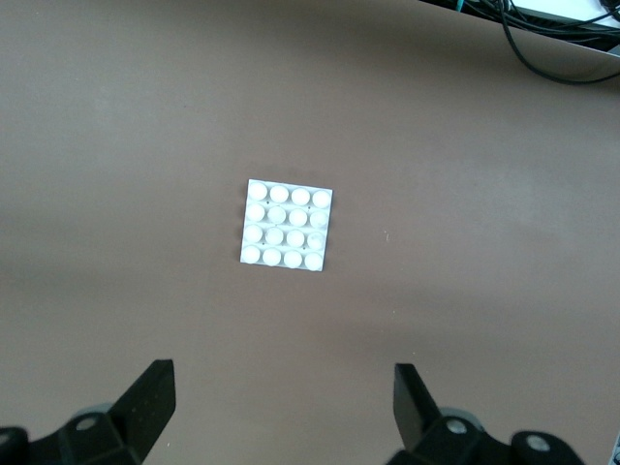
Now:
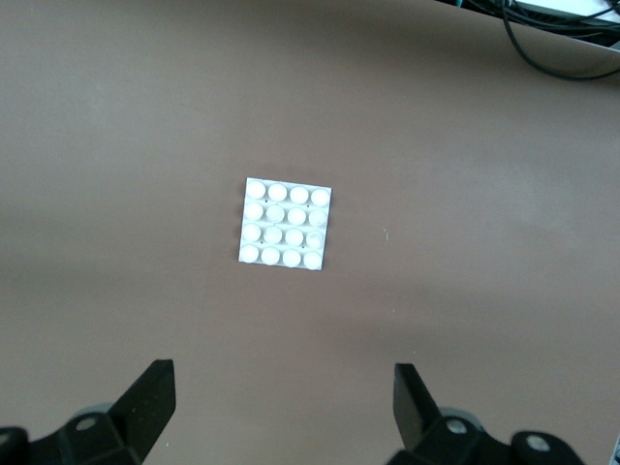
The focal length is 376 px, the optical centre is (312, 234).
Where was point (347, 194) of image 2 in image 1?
[348, 195]
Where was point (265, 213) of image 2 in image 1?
[267, 214]
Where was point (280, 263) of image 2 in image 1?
[281, 263]
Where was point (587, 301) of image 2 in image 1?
[586, 303]
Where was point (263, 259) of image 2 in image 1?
[264, 260]
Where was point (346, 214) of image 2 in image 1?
[347, 216]
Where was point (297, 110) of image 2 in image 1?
[299, 113]
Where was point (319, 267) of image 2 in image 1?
[320, 268]
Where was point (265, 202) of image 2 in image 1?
[267, 204]
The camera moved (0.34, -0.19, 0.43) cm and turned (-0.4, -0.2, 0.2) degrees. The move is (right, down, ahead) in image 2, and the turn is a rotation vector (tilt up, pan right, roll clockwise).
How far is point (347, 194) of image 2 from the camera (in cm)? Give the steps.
Match in image 1: (348, 195)
Lens distortion: small
With the camera's turn undone = (348, 195) rotated by (0.4, 0.2, -0.2) degrees = (349, 192)
Parallax in x = 349 - 347 = 2 px, too small to triangulate
Depth ≈ 57.6 cm
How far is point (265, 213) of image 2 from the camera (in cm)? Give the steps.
Match in image 1: (267, 214)
Lens distortion: small
With the camera's turn undone = (267, 214) rotated by (0.4, 0.2, -0.2) degrees = (268, 212)
Parallax in x = 268 - 265 = 3 px, too small to triangulate
Depth ≈ 56.9 cm
